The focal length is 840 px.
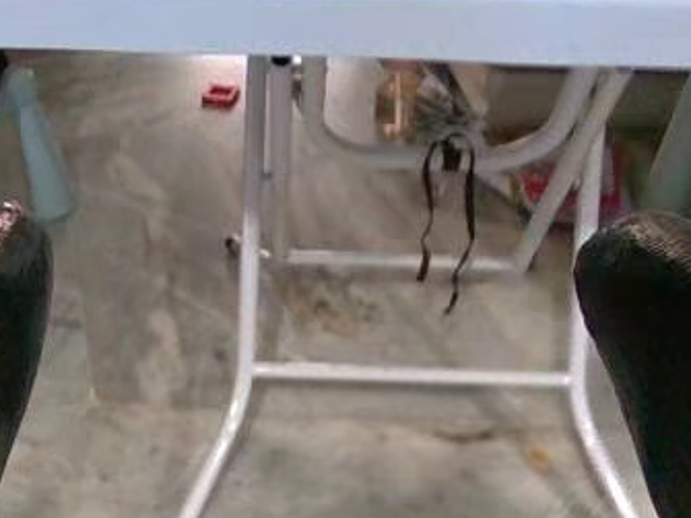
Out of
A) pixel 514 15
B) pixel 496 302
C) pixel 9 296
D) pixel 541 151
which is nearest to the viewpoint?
pixel 9 296

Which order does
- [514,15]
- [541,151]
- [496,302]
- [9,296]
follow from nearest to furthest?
[9,296] < [514,15] < [541,151] < [496,302]

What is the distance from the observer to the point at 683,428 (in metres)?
0.09

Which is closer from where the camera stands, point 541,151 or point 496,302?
point 541,151

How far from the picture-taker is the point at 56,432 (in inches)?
42.53

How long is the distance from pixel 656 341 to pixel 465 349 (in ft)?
3.83

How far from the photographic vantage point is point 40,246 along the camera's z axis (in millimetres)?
93

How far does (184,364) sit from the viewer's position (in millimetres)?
1184

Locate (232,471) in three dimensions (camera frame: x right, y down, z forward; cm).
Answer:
(-14.3, 26.3, 105.1)

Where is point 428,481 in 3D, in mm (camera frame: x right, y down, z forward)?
(97, 270, 1061)

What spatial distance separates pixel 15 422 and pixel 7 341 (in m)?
0.01

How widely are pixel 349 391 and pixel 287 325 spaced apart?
0.15 m

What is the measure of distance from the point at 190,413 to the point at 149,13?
2.516ft

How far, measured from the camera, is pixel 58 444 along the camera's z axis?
106.3 centimetres

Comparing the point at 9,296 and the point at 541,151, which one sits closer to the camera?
the point at 9,296

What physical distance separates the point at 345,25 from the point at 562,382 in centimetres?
80.2

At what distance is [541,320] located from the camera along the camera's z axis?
1.29 meters

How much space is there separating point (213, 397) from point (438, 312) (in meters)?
0.37

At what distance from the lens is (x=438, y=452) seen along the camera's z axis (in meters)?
1.09

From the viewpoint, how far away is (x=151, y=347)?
1.20 metres

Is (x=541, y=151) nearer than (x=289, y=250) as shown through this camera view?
Yes

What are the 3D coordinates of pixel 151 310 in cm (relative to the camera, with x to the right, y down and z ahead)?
(-29.7, 7.9, 126.3)

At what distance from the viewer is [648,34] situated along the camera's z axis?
1.411ft
